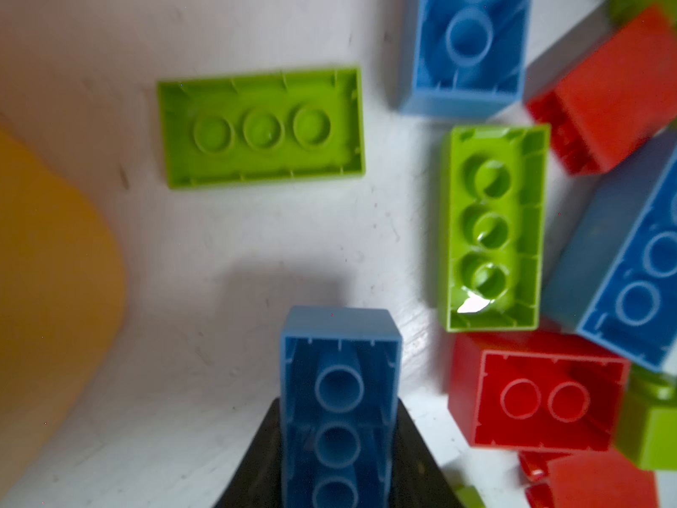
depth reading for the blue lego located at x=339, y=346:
82 millimeters.
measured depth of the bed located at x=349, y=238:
Not in the image.
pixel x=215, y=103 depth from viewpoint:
93 millimeters.
